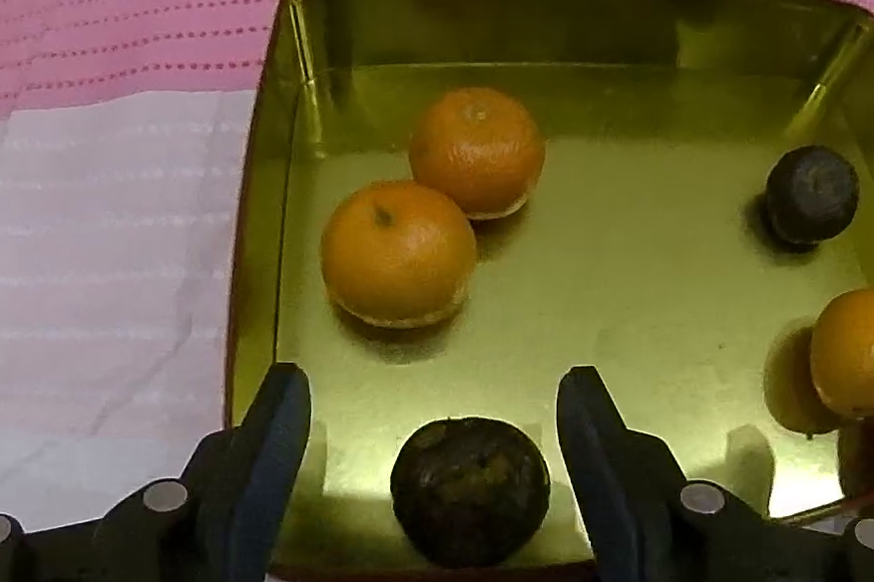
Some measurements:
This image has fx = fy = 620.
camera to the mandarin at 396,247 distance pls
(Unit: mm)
Roughly 156 millimetres.

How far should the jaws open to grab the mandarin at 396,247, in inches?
Roughly 1.6 inches.

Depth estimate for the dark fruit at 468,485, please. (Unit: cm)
Roughly 12.9 centimetres.

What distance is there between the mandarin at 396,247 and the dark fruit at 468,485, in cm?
Roughly 6.2 centimetres.

